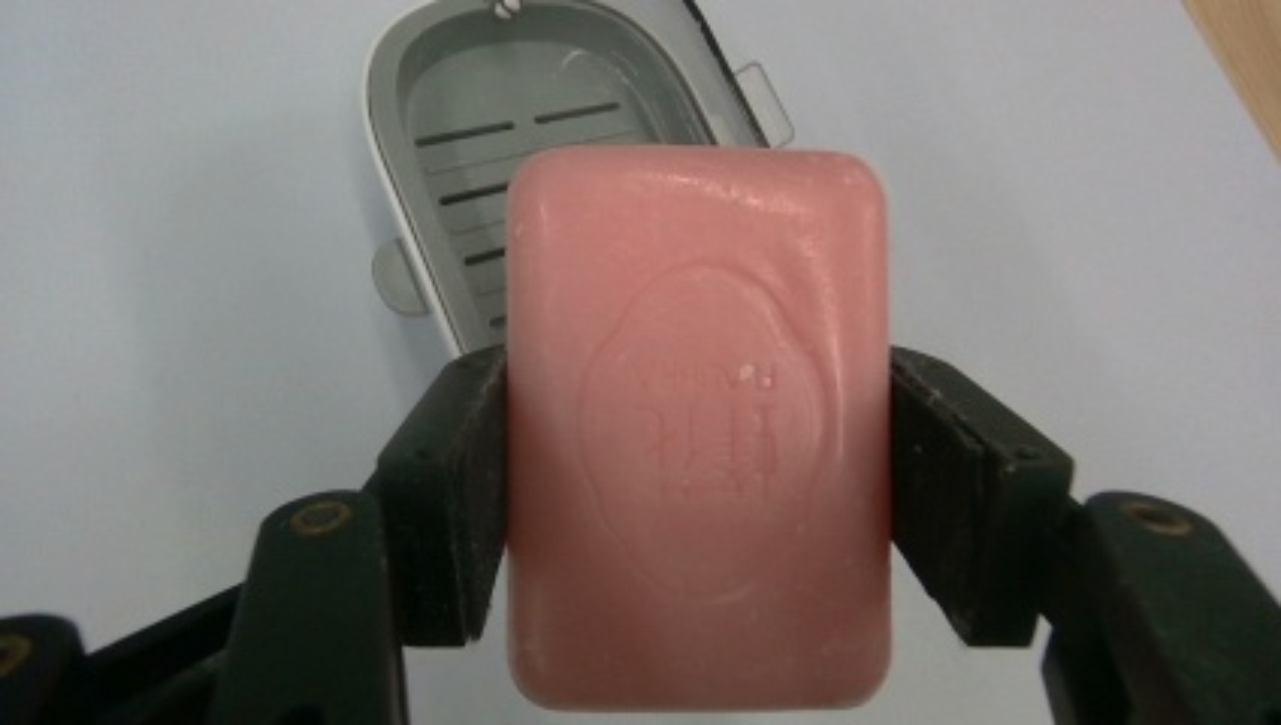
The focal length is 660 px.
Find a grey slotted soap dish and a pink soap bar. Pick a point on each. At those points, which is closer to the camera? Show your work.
Grey slotted soap dish: at (593, 70), depth ≈ 17.6 cm
Pink soap bar: at (699, 342), depth ≈ 7.4 cm
Comparison: 7.4 < 17.6
Answer: pink soap bar
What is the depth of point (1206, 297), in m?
0.220
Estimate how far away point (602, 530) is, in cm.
7.4
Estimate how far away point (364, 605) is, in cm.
5.3
